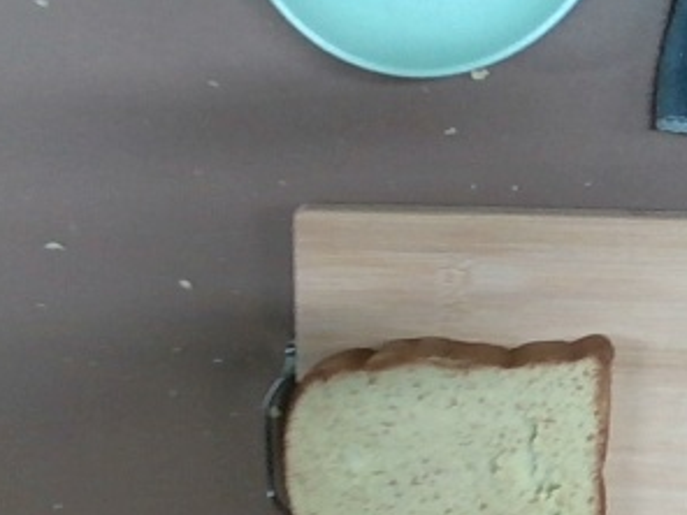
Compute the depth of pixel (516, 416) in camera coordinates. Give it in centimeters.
37.8 cm
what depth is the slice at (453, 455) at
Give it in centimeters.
38.8 cm
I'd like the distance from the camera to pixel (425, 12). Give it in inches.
13.6 in
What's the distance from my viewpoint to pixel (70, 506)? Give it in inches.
18.1 in
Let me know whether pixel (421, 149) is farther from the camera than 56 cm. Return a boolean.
false
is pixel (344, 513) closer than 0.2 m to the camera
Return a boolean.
false
